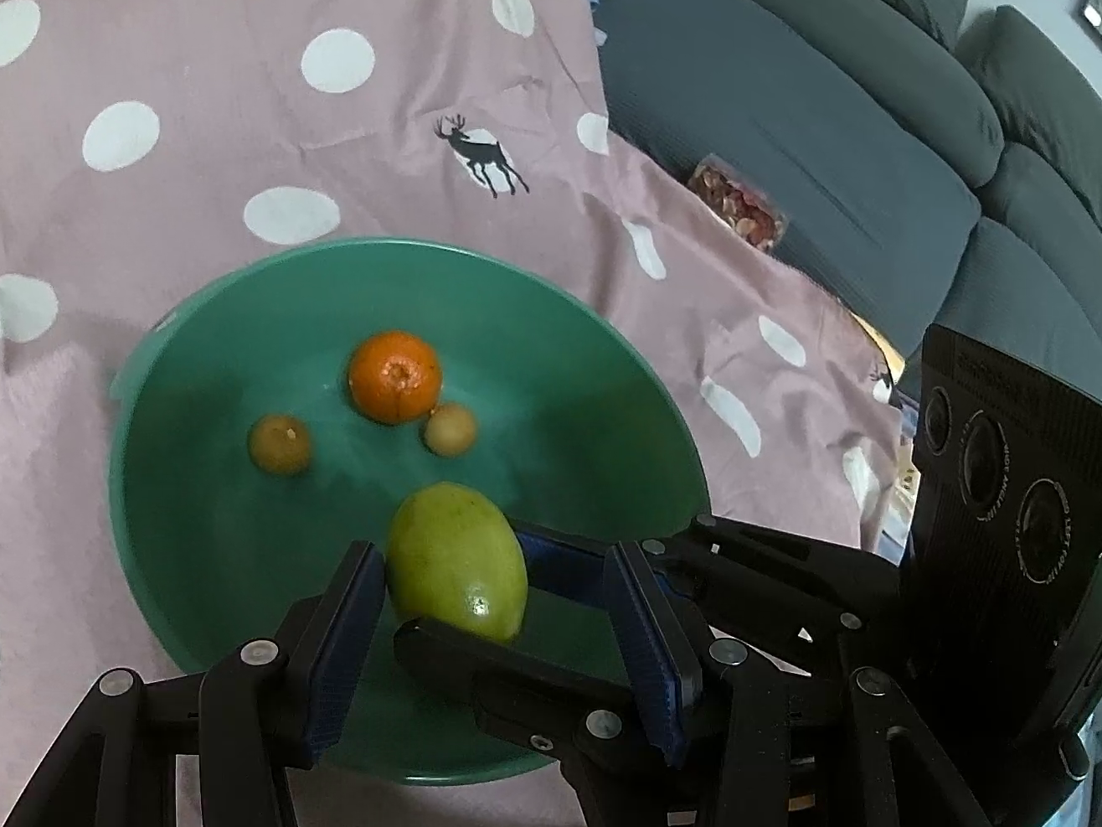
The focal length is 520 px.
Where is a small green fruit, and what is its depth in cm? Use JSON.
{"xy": [454, 551], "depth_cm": 11.3}
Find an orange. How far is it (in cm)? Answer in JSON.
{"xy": [393, 370], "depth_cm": 22.7}
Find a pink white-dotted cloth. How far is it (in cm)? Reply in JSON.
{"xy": [100, 128], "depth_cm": 27.2}
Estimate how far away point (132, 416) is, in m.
0.13
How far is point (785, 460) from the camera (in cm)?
34.7
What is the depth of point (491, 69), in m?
0.42
